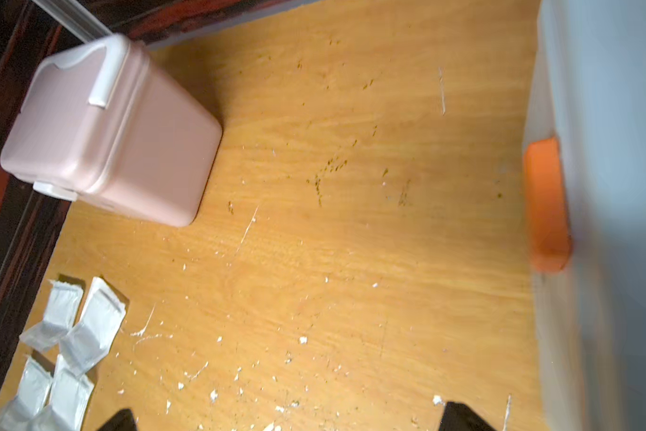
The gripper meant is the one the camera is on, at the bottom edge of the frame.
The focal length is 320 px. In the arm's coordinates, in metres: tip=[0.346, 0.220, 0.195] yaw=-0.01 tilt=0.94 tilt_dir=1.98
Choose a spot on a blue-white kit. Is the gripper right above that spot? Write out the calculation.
Blue-white kit: pixel (636, 207)
Going straight down, the gripper lands at: (404, 394)
Gap right in the picture ~ 0.103 m
Gap up in the picture ~ 0.058 m
Picture right, in the arm's axes = (cos(yaw), sin(yaw)) = (cos(-0.01), sin(-0.01)) = (1.000, -0.010)
Picture up, in the arm's axes = (-sin(yaw), cos(yaw)) = (0.010, 1.000)
Move = gap right * picture right + gap up * picture up = 0.103 * (1.000, -0.010) + 0.058 * (0.010, 1.000) = (0.104, 0.057) m
New position = tip + move = (0.346, 0.220) + (0.104, 0.057) = (0.450, 0.277) m
Distance to move = sqrt(0.104**2 + 0.057**2) = 0.119 m
Lined up (within 0.02 m)? 0.119 >= 0.02, so no
